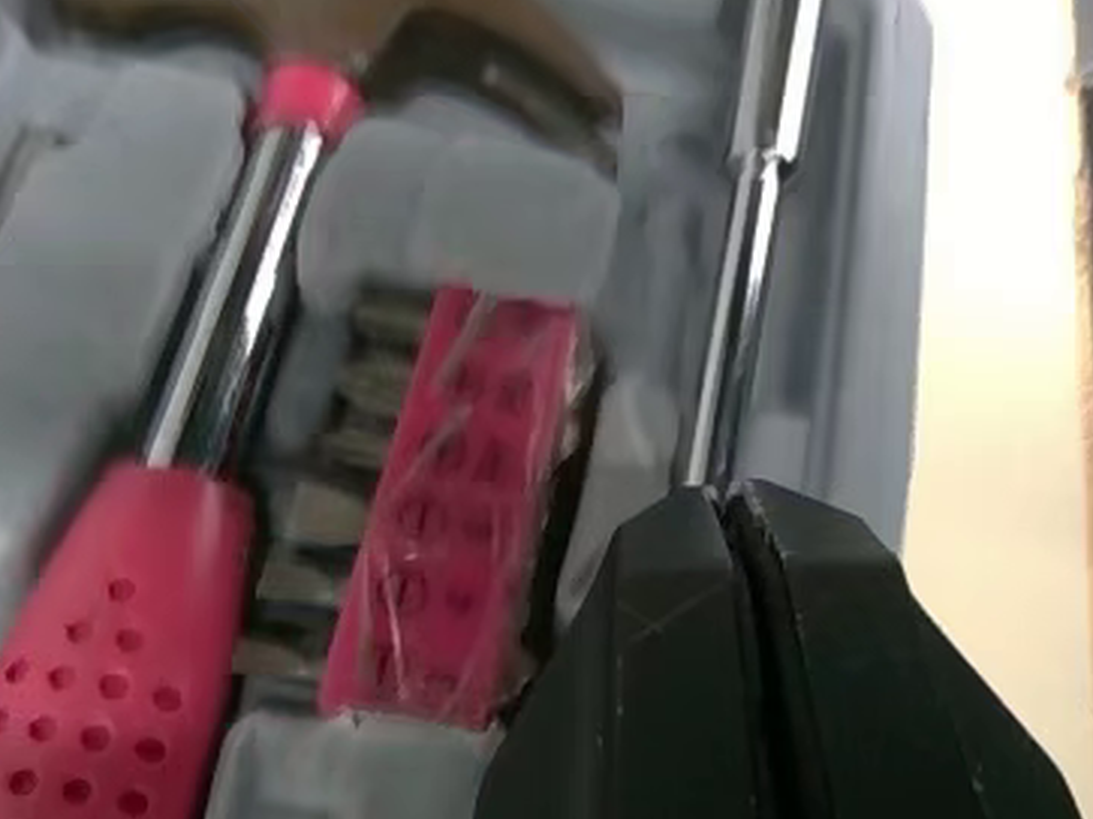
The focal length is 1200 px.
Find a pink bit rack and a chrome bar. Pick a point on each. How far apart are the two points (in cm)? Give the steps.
Pink bit rack: at (453, 495), depth ~ 11.7 cm
Chrome bar: at (754, 197), depth ~ 13.8 cm
Difference across the image ~ 4.6 cm
Depth difference = 13.8 - 11.7 = 2.1 cm
Distance = sqrt(difference across the image**2 + depth difference**2) = sqrt(4.6**2 + 2.1**2) = 5.1 cm
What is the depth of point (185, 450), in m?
0.118
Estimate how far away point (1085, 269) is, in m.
0.152
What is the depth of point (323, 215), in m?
0.131
